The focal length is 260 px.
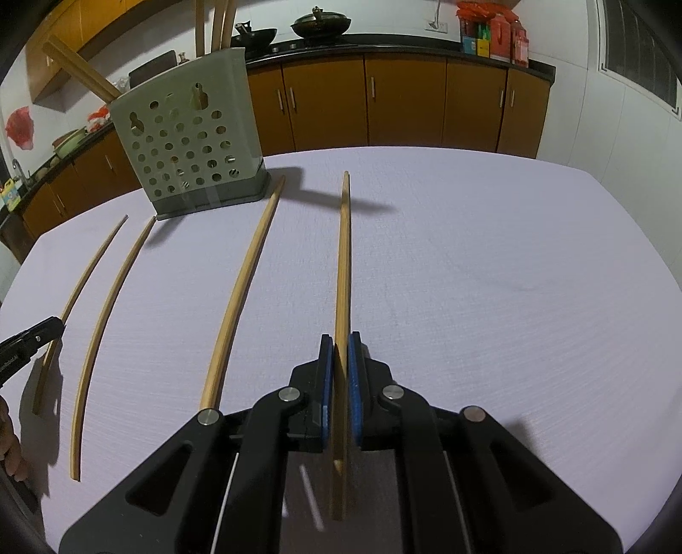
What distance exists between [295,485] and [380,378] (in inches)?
2.61

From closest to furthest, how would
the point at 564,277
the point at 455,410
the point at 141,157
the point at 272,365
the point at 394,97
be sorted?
the point at 455,410
the point at 272,365
the point at 564,277
the point at 141,157
the point at 394,97

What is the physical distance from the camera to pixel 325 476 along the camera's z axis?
0.090 metres

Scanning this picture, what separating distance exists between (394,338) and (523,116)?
1707mm

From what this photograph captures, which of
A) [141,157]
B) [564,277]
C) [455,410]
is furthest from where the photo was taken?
[141,157]

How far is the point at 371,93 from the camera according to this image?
1031mm

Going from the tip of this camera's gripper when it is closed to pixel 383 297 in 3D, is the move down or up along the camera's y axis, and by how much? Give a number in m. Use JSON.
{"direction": "up", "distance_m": 0.025}

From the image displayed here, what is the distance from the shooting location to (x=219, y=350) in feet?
0.441

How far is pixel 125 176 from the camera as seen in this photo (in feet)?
3.708

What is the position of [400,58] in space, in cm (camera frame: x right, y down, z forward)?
(27.7, -101.9, 88.7)

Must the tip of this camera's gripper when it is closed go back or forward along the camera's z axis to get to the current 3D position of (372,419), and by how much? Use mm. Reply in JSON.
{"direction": "back", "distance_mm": 62}

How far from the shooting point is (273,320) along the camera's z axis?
5.81 inches

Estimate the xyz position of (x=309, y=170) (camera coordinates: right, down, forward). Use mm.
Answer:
(-33, -112, 262)

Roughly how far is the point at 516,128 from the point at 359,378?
174.1 centimetres

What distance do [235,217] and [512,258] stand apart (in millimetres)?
232

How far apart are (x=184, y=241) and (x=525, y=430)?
282mm

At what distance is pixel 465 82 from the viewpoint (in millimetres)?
959

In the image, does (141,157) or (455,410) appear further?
(141,157)

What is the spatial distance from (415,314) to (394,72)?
1.290m

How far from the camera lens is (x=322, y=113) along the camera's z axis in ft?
3.610

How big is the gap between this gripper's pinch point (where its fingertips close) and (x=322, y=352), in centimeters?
2.8

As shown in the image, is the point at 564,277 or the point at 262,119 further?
the point at 262,119

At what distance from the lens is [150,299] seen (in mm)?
163

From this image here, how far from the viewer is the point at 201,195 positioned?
22.2 cm

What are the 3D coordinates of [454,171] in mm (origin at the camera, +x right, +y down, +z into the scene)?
(123, -115, 251)

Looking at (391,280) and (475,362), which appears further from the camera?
(391,280)

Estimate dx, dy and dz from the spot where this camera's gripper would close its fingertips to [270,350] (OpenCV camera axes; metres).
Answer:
(-0.039, 0.003, 0.006)
